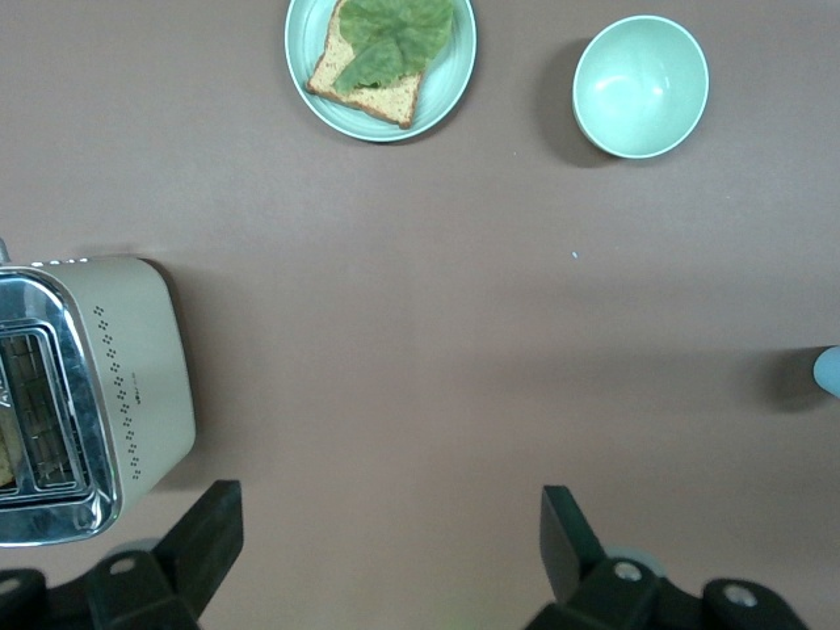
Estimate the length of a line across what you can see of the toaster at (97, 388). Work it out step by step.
Actual span ~ 26.4 cm
Endpoints: (97, 257), (97, 533)
Span in the image = 533 - 257 = 276 px
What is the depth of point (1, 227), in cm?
58.2
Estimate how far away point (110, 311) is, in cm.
47.0
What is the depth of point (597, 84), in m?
0.54
